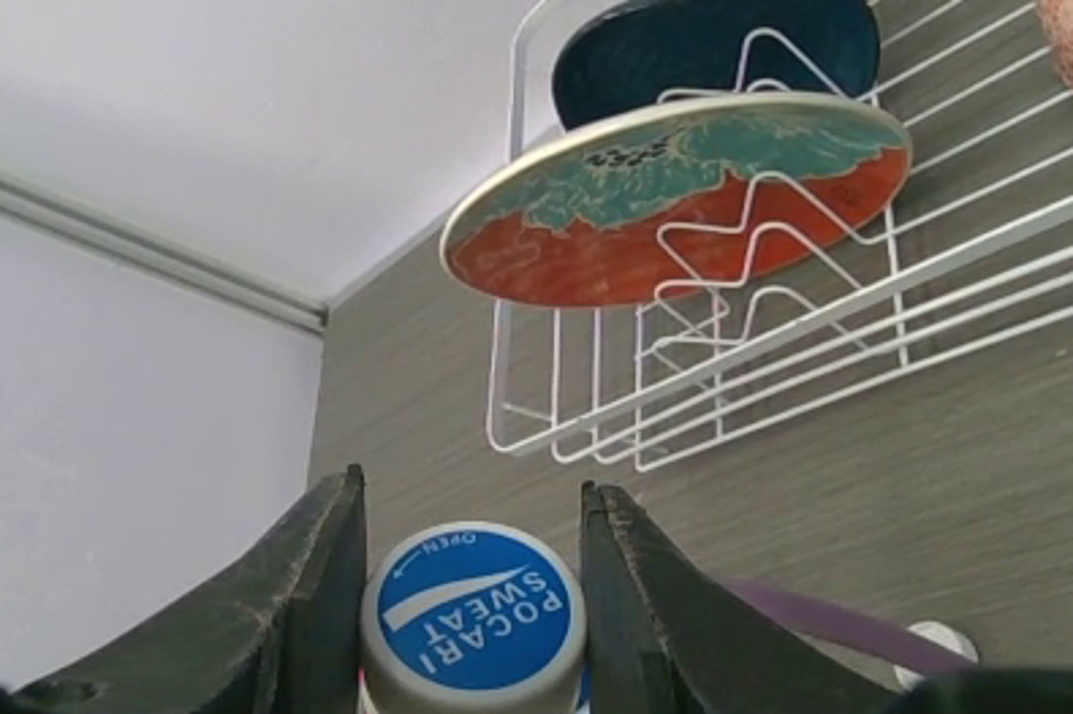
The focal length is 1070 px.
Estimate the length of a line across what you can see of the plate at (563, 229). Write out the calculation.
Actual size ≈ 20.7 cm
Edge pixels: (442, 246), (907, 150)
Size in the image = √((907 - 442)² + (246 - 150)²) = 475 px
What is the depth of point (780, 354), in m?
0.564
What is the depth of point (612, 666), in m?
0.123
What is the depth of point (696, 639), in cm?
9.0
